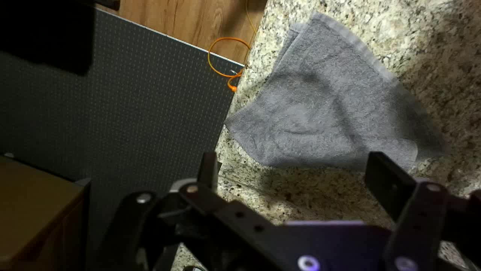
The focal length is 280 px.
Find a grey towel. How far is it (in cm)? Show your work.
Pixel: (333, 111)
Opposite edges: (286, 166), (387, 70)
Apparent size = √((387 - 286)² + (166 - 70)²) = 139 px
Actual size ≈ 27.1 cm
Depth = focal length · actual size / apparent size = 280 · 27.1 / 139 = 54.6 cm
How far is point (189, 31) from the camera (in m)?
1.383
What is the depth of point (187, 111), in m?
1.597
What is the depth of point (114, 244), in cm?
8.4
